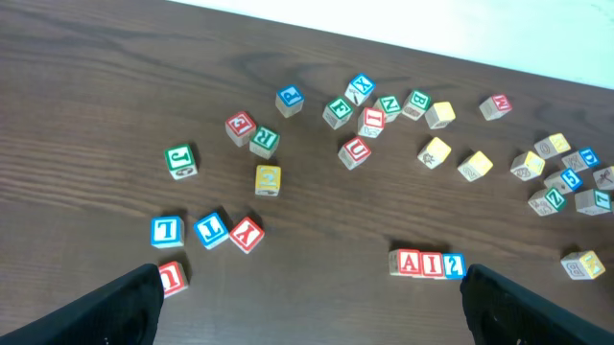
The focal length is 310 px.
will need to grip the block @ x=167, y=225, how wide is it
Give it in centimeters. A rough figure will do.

4

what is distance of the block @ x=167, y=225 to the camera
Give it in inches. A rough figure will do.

14

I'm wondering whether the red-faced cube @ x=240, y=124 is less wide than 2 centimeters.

No.

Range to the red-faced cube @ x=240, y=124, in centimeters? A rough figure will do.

41

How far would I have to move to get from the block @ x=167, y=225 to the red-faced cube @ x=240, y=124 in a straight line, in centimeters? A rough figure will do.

15

